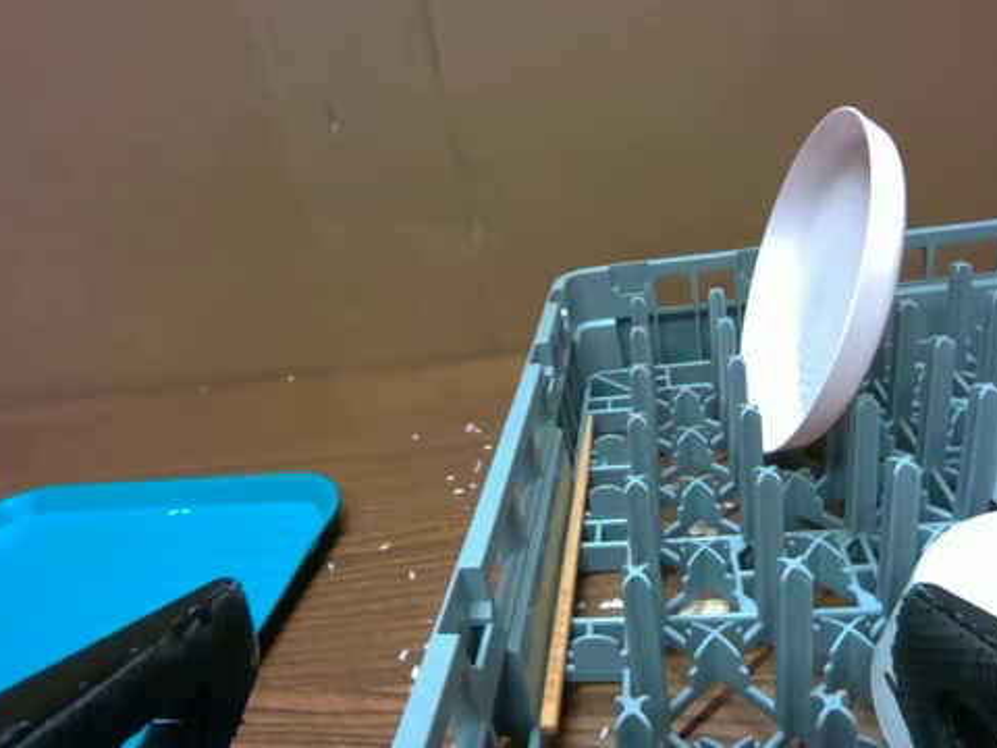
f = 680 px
Q1. Robot self-check: advance 19 centimetres in gripper direction; still short of the thin wooden stick at (557, 665)? Return a boolean.
A1. False

Q2. Robot self-check: advance 6 centimetres in gripper direction; still short of the dish rack at (806, 580)? Return a boolean.
A2. True

Q3. how much do we shift the wrist sideways to center the fingers on the dish rack at (806, 580)
Answer in centimetres. Round it.
A3. Estimate: 8 centimetres right.

Q4. how much to move the arm left or right and up or down so it lines up with the thin wooden stick at (557, 665)
Answer in centimetres. Round it.
A4. Move 1 centimetre left and 16 centimetres down to align with the thin wooden stick at (557, 665).

